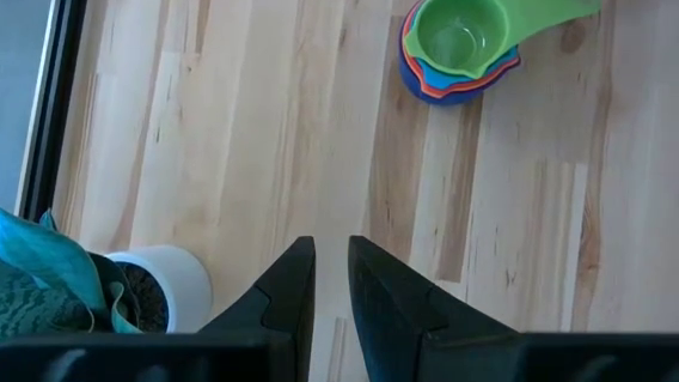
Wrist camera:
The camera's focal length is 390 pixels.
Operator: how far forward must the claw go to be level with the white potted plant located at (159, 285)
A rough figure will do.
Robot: 0.16 m along the approach axis.
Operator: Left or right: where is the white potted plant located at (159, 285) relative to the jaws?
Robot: The white potted plant located at (159, 285)? left.
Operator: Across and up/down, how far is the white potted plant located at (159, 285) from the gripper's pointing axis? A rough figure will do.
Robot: The gripper should go 0.12 m to the left and 0.12 m down.
